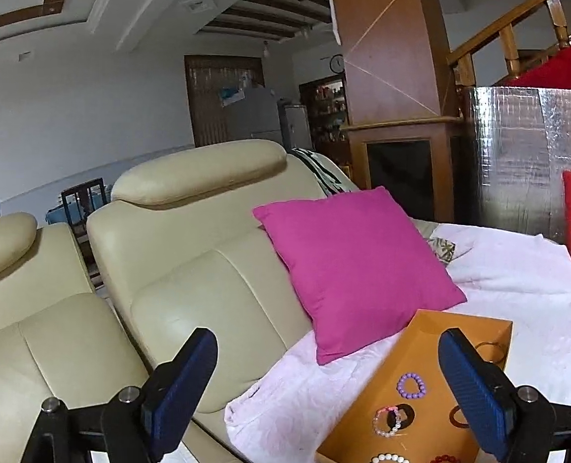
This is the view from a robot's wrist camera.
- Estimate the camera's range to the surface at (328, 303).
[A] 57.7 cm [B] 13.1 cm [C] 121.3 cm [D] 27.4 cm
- [A]
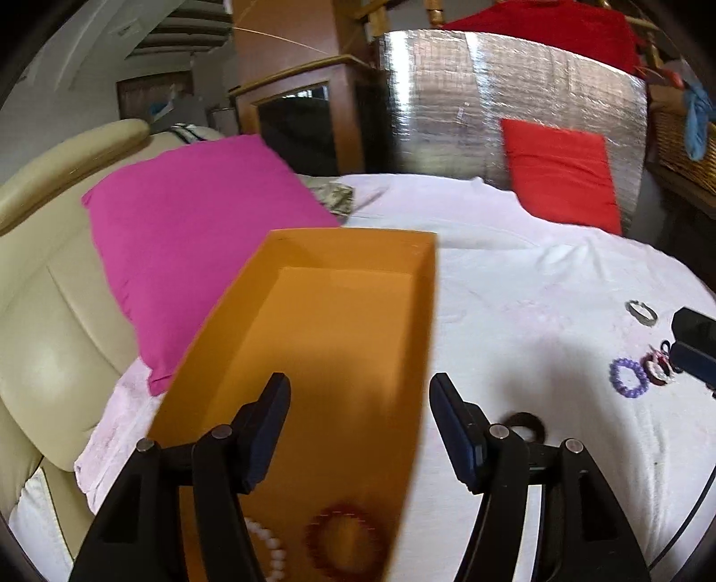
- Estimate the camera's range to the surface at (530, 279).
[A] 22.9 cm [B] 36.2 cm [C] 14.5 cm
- [B]
